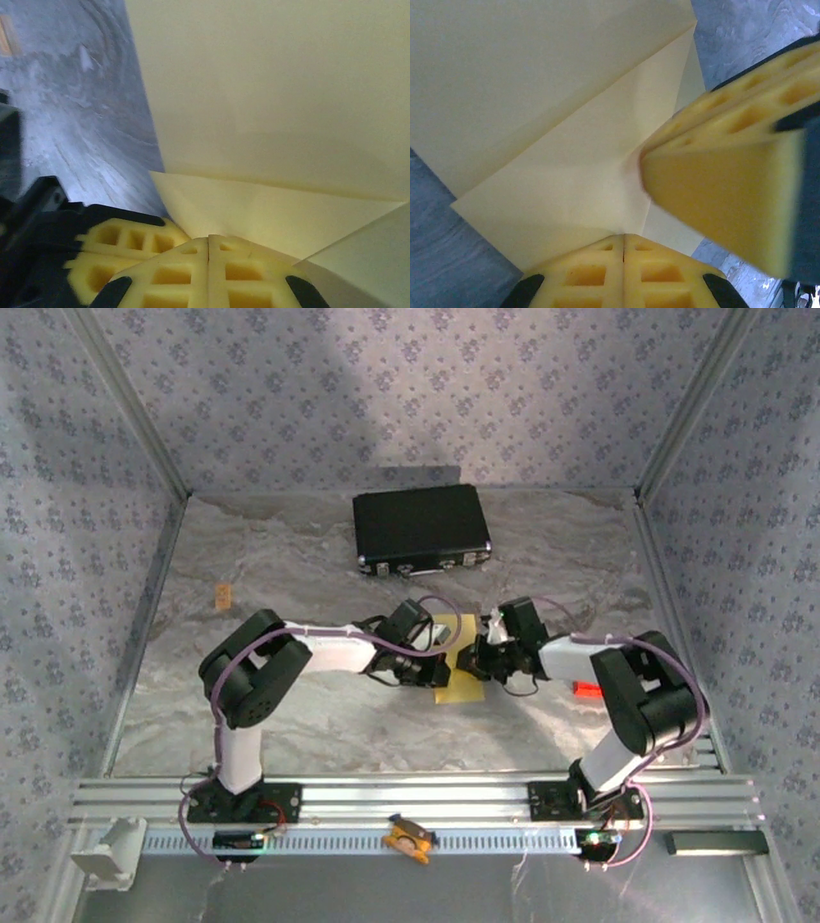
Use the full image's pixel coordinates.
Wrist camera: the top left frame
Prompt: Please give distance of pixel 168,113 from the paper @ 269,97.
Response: 55 mm

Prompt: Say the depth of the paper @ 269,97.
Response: 72 mm

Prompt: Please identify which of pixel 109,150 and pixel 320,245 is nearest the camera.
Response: pixel 320,245

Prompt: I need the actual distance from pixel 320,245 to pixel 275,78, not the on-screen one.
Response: 50 mm

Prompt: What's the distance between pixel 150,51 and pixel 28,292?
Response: 106 mm

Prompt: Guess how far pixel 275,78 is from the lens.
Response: 69 mm

